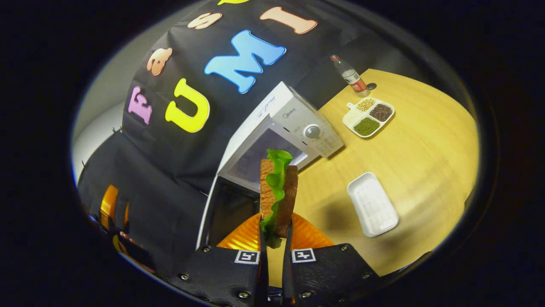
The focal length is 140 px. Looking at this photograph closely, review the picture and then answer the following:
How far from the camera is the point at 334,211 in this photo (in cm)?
29.8

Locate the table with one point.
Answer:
[425, 145]

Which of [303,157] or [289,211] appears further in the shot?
[303,157]

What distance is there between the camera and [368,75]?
15.47 inches

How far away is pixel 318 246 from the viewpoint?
69 mm

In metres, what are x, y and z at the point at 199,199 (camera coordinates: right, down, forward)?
(-0.566, 0.373, 0.861)

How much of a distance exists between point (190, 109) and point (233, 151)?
0.452 meters

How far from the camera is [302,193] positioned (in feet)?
1.389

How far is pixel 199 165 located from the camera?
2.656 feet

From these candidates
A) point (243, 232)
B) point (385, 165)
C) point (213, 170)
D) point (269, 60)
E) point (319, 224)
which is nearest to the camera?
point (243, 232)

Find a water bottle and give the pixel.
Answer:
(351, 77)

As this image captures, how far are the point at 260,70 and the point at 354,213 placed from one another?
710mm

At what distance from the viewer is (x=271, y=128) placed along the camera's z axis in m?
0.357

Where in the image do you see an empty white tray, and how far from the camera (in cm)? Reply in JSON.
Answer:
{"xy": [372, 204], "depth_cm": 22.2}

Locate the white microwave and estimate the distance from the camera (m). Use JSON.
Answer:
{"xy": [294, 127], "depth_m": 0.327}

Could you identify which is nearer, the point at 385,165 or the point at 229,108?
the point at 385,165

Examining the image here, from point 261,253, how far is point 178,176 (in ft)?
3.382

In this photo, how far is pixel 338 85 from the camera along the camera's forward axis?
52.7 cm

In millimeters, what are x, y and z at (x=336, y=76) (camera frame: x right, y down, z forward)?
(304, -435, 499)

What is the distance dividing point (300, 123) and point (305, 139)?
0.056 metres

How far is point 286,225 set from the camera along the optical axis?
10.5 centimetres
